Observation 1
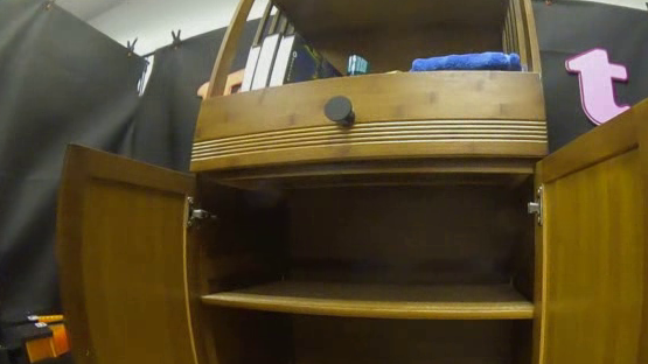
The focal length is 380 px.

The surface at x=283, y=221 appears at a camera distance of 36 inches.
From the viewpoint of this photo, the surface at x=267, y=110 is 23 inches away.
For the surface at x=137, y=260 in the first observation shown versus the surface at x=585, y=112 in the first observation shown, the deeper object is the surface at x=585, y=112 in the first observation shown.
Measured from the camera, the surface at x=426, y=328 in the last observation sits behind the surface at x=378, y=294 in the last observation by 8 inches.
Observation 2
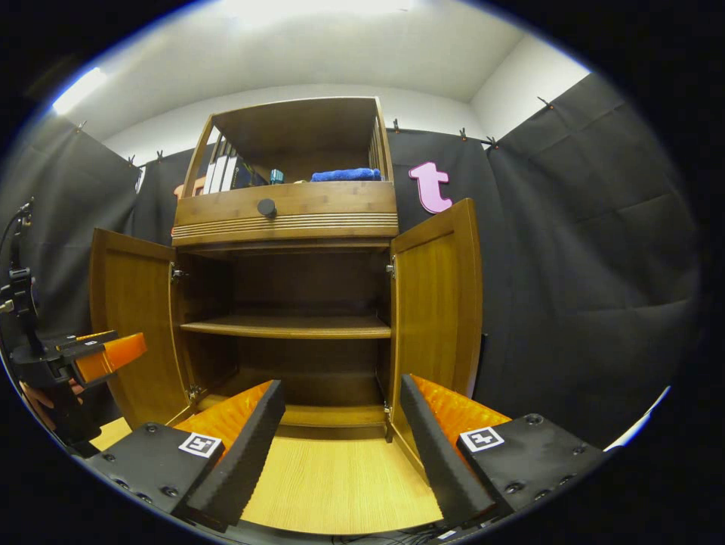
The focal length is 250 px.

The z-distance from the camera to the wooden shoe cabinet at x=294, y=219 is 20 inches.
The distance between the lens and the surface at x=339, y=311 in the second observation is 34 inches.
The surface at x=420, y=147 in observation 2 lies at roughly 42 inches from the camera.
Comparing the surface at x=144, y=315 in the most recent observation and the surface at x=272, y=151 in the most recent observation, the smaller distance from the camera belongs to the surface at x=144, y=315 in the most recent observation.
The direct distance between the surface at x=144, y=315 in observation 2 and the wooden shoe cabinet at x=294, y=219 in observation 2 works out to 16 inches.
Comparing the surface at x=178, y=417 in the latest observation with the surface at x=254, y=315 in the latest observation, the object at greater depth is the surface at x=254, y=315 in the latest observation.
